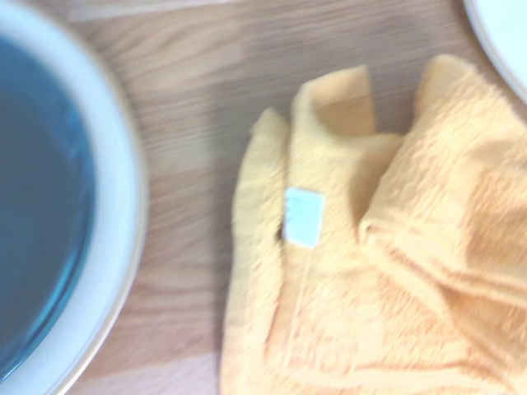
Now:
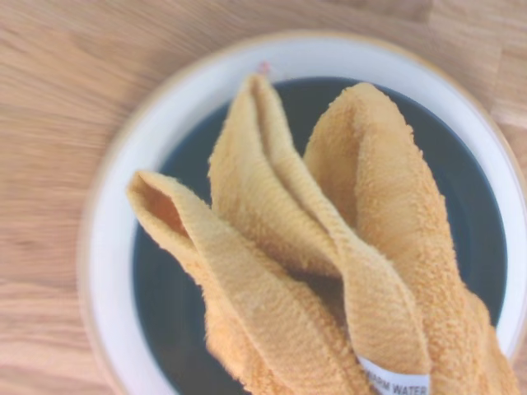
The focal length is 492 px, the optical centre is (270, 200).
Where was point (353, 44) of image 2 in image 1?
out of view
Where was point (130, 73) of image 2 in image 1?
out of view
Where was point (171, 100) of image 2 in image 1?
out of view
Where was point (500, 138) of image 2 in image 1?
[58, 26]
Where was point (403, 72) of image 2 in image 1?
out of view
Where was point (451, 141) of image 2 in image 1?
[11, 47]
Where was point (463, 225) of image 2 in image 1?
[57, 125]
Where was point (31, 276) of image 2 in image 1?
out of view
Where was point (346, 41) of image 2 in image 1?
out of view
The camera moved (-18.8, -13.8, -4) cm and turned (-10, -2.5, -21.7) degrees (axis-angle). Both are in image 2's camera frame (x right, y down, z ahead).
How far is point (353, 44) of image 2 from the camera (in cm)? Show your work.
In image 1: out of view, so can't triangulate
Estimated depth ≈ 29.9 cm
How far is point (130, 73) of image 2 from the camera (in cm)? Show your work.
In image 1: out of view, so can't triangulate
Estimated depth ≈ 29.6 cm
